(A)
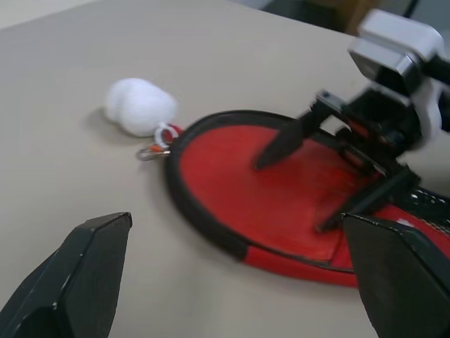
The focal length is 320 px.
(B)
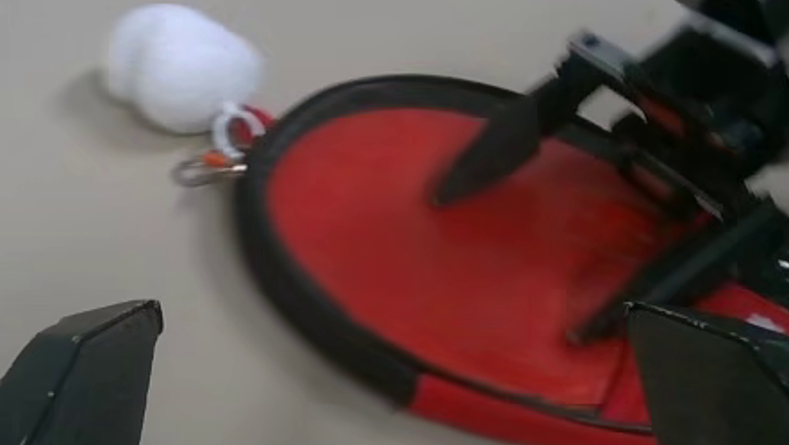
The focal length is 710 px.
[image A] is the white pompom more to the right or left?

left

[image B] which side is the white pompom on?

left

